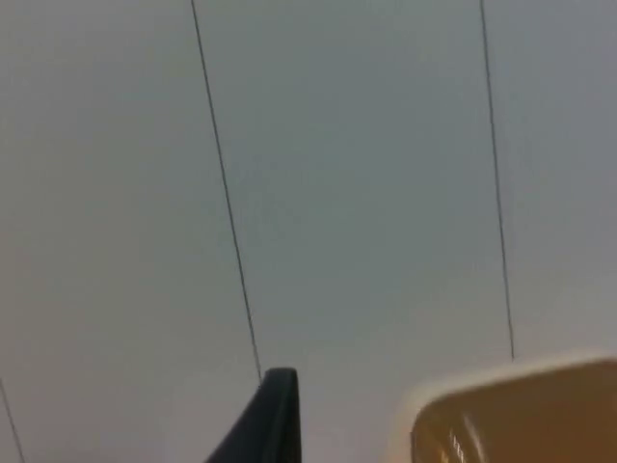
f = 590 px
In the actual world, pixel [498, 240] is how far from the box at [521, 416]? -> 246 mm
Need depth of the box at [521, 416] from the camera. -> 707 mm
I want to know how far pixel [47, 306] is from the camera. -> 819 mm
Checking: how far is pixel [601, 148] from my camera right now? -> 812 mm
